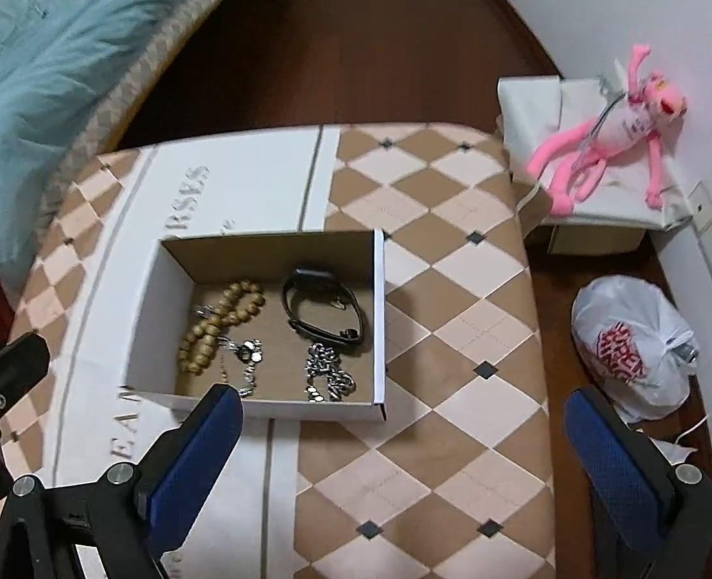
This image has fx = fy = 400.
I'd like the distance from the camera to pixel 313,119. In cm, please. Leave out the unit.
111.0

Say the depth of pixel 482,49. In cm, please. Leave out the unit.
125.0

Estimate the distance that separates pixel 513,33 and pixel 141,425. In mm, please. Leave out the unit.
1763

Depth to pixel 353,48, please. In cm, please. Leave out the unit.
129.8

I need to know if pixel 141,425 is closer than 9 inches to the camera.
No

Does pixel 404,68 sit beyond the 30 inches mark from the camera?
Yes

